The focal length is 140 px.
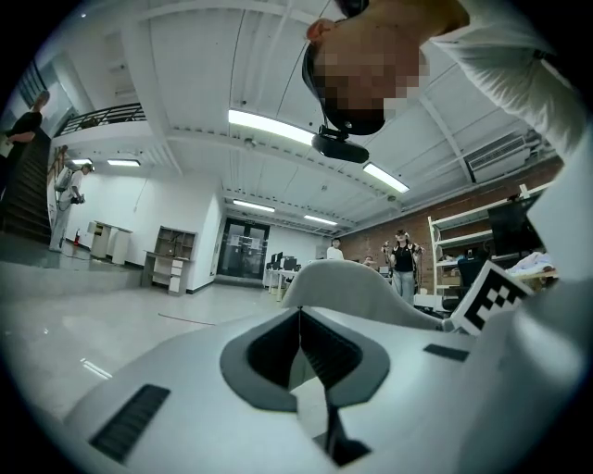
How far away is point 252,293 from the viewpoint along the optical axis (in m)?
3.696

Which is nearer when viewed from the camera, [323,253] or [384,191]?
[384,191]

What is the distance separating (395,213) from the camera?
3735 mm

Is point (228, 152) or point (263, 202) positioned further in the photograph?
point (263, 202)

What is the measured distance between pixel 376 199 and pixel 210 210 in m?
4.240

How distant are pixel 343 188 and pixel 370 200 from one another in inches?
40.04

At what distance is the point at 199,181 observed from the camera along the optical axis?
2.918 meters

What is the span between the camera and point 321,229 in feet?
17.488

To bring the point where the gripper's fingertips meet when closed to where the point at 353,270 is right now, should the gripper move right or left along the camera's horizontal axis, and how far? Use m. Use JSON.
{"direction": "right", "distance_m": 0.139}

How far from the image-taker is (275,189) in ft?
12.155

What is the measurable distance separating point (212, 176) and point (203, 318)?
10.453 feet

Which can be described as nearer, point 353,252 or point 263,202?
point 263,202

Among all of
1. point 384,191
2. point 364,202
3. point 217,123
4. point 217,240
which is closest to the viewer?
point 217,123

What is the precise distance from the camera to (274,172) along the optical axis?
301.8cm

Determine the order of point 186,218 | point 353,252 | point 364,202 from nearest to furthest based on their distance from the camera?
point 186,218 → point 364,202 → point 353,252

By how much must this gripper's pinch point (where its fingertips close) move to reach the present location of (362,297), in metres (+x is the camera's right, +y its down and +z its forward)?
(0.157, 0.095, 0.212)

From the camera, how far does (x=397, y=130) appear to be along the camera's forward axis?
5.112 ft

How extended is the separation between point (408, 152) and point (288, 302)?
306.8 cm

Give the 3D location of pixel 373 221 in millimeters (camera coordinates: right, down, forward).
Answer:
(2627, -598, 4475)

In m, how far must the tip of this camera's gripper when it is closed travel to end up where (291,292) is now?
0.159

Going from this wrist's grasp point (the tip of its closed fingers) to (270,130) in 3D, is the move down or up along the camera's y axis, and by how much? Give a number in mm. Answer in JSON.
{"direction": "up", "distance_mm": 1473}

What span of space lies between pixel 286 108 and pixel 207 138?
1.465 meters

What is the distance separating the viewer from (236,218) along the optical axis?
4767 mm

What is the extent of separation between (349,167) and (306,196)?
1618mm

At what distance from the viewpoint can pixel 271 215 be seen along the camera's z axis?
477.8 centimetres

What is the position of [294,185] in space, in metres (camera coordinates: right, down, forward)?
(-0.086, -1.369, 3.454)

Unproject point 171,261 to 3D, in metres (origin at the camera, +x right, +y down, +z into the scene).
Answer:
(-2.529, 0.455, 2.255)
